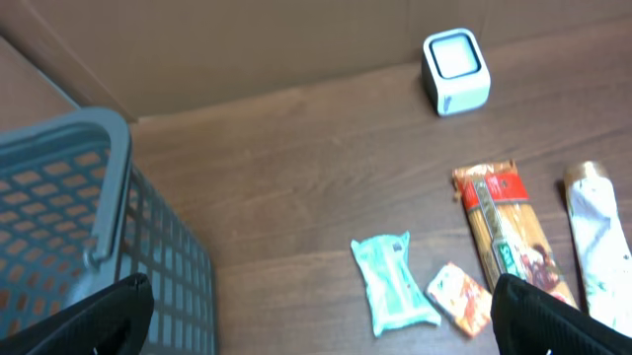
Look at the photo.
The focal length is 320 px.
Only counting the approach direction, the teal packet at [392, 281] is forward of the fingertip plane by 24 cm.
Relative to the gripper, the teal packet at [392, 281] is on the right.
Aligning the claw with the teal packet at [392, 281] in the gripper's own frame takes 10 cm right and 23 cm down.
